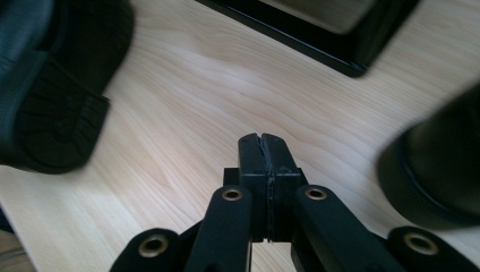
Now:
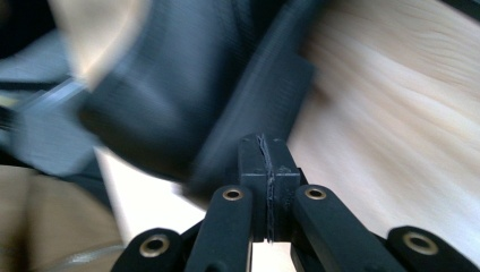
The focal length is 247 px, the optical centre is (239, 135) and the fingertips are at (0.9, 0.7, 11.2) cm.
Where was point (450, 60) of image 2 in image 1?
[231, 48]
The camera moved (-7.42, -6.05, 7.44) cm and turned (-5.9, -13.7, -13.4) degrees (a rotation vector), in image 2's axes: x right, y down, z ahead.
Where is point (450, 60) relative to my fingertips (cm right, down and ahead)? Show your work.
In image 1: (231, 48)
Lens distortion: small
With the camera's turn undone = (231, 48) rotated by (5.9, 13.7, 13.4) degrees = (317, 23)
Disparity in x = 317 − 450 = -133 px
Pixels from centre = 317 − 239 = 78 px
Depth = (focal length × move right − pixels from centre × move ahead) ÷ disparity = (247 × (-7.42) − 78 × 7.44) ÷ (-133) = (-1832.74 − 580.32) ÷ (-133) = -2413.06 ÷ (-133) = 18.1 cm
Right of the camera ≈ 15.6 cm
Down from the camera ≈ -5.6 cm
From the fingertips = (right, down, depth) − fingertips = (15.6, -5.6, 18.1) − (0.9, 0.7, 11.2) = (14.7, -6.3, 6.9) cm
Is that point where the fingertips would close? no
